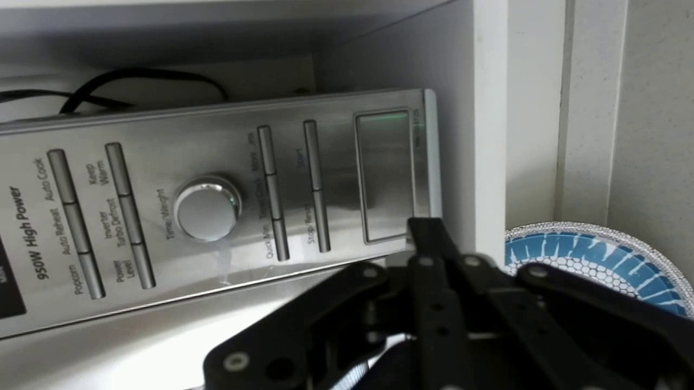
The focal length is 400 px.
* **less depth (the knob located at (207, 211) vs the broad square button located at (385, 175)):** the knob
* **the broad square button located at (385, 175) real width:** 3 centimeters
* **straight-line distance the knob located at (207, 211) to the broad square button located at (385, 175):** 9 centimeters
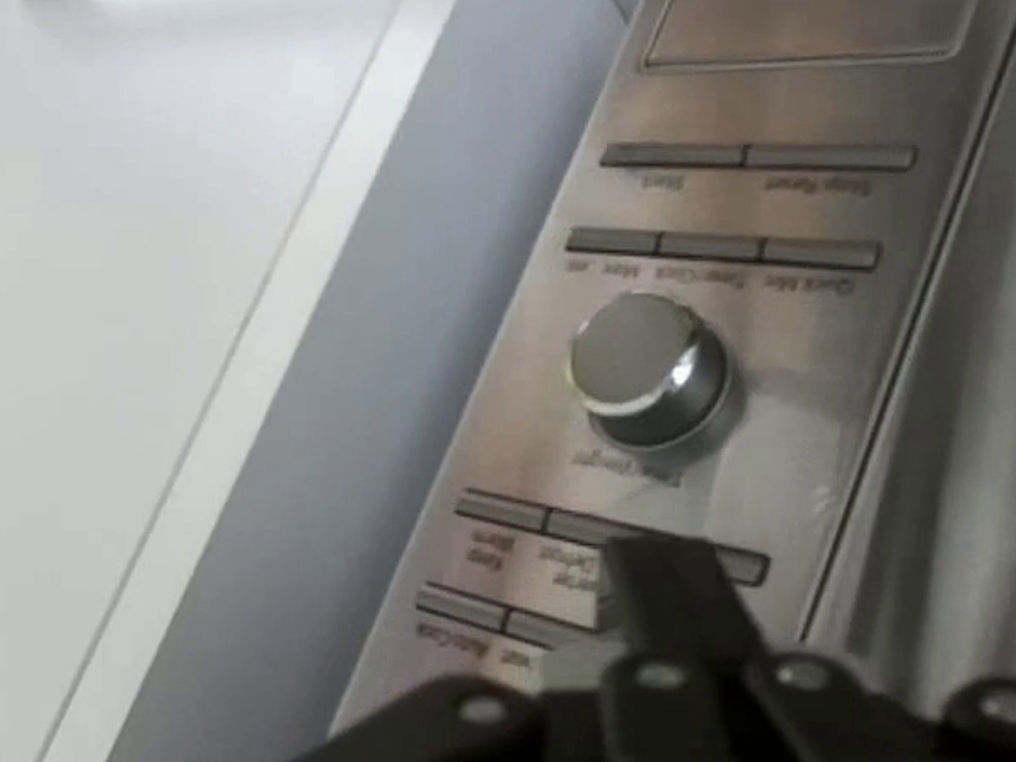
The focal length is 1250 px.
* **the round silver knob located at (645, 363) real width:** 3 centimeters
